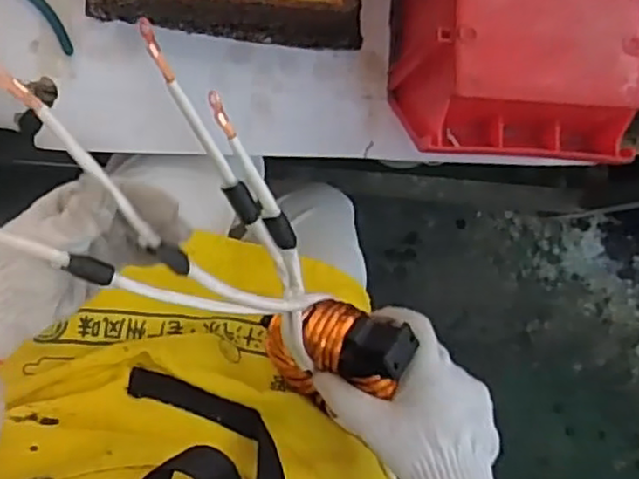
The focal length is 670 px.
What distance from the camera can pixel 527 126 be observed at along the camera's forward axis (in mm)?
541

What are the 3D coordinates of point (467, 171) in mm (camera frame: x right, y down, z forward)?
(289, -139, 1434)

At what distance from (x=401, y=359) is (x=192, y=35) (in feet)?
1.038

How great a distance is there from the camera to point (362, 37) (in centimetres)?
58.1

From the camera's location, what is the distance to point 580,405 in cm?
147.2

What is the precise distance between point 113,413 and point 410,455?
21.5 cm

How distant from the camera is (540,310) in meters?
1.479

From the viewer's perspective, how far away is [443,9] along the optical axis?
1.653 ft

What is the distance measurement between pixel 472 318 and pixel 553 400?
22.4cm

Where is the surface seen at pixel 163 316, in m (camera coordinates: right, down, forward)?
(-0.132, 0.065, 0.553)

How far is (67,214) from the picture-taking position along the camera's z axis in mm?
386

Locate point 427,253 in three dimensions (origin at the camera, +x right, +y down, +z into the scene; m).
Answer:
(0.211, 0.027, 1.443)

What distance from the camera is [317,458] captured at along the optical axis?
53.8cm

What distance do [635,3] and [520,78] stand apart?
0.321 ft

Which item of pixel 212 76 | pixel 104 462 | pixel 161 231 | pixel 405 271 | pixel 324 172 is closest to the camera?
pixel 161 231

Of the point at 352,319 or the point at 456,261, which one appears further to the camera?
the point at 456,261

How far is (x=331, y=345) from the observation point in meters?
0.487

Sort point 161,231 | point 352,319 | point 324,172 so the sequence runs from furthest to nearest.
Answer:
point 324,172 > point 352,319 > point 161,231

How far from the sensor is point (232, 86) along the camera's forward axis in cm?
55.9

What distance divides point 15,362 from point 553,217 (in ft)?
4.087

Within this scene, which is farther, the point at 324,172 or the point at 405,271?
the point at 405,271

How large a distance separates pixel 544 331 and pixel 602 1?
41.87 inches
